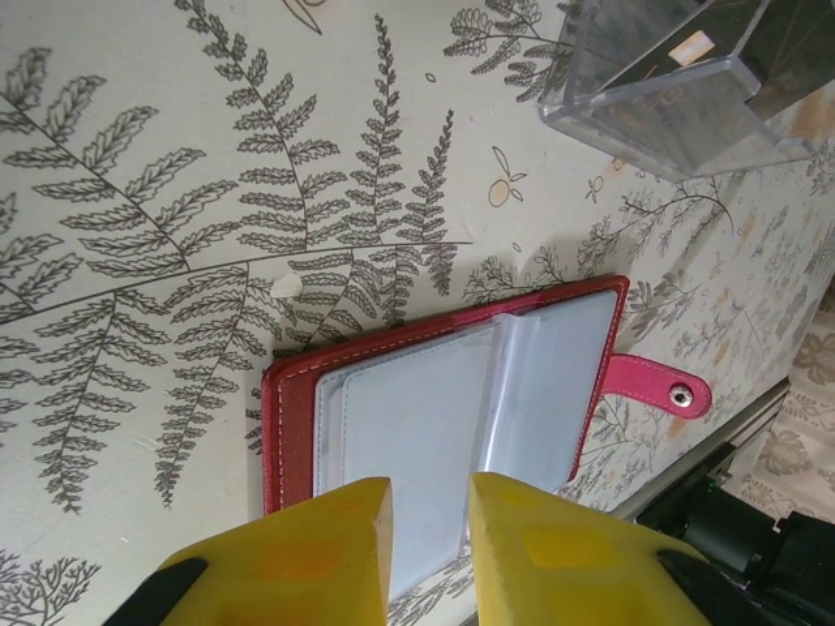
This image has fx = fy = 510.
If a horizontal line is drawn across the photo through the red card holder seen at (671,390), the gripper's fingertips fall below it.
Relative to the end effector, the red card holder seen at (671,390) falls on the right.
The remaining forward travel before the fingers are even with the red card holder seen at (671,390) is 12 cm.
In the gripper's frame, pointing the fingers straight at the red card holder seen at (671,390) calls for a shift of 11 cm to the right and 6 cm down.
